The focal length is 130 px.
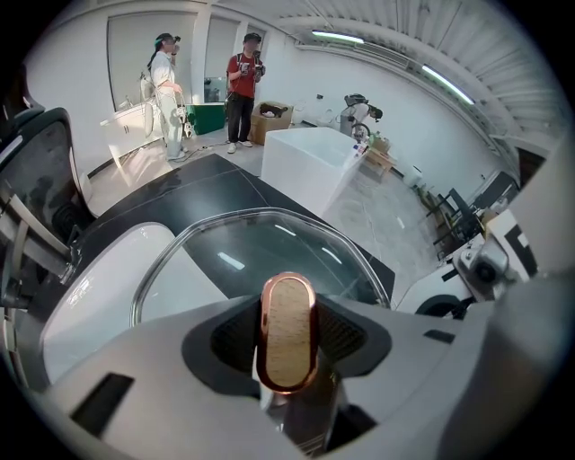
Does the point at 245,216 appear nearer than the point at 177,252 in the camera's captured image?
No

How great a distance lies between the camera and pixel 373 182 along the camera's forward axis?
7.155 ft

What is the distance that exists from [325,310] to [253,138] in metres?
2.665

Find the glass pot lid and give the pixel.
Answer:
(270, 247)

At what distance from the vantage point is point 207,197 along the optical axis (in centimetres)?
20.7

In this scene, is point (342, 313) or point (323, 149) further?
point (323, 149)

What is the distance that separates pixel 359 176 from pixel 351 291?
2582 millimetres

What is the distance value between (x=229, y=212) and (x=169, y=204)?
109 millimetres

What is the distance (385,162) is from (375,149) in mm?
457

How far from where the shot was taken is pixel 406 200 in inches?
85.55

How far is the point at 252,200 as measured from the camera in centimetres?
22.1

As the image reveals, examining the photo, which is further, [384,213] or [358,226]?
[384,213]

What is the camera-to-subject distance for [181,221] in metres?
0.170

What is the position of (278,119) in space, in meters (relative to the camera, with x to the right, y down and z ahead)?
(-0.140, -1.854, 1.929)

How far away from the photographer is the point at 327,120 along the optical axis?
10.935 feet

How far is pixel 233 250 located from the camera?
0.535 feet

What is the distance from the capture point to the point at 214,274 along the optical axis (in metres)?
0.140

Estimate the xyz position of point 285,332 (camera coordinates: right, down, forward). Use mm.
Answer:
(-1, 62, 69)
